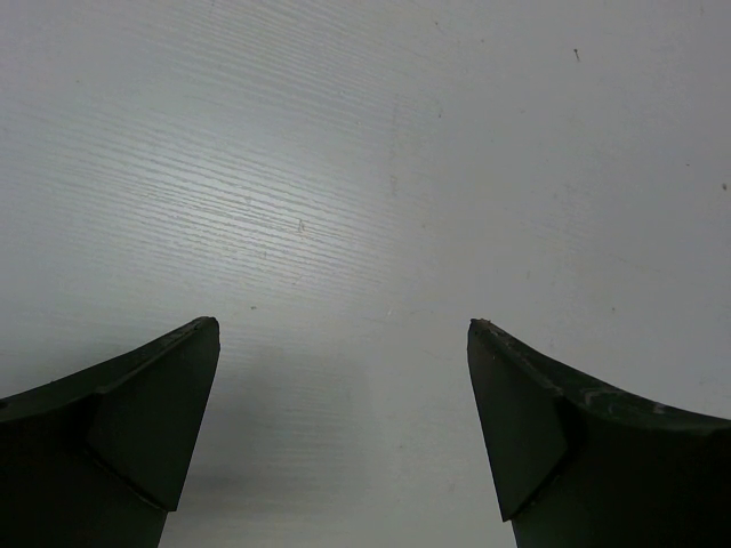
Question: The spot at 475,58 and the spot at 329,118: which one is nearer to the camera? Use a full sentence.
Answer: Weighing the spot at 475,58 against the spot at 329,118 for camera distance, the nearer is the spot at 329,118.

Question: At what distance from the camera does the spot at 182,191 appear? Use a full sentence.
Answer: Relative to the camera, the spot at 182,191 sits at a depth of 0.226 m.

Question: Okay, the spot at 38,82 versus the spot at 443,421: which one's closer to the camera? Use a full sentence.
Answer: Comparing the spot at 38,82 with the spot at 443,421, the nearer to the camera is the spot at 38,82.

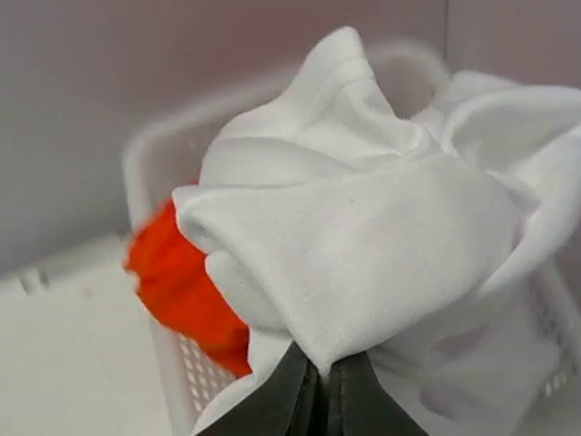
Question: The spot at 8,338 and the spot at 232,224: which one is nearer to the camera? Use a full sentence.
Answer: Weighing the spot at 8,338 against the spot at 232,224 for camera distance, the nearer is the spot at 232,224.

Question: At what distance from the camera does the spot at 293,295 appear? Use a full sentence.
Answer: Relative to the camera, the spot at 293,295 sits at a depth of 0.125 m.

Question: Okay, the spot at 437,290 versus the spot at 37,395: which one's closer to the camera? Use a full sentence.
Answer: Comparing the spot at 437,290 with the spot at 37,395, the nearer to the camera is the spot at 437,290.

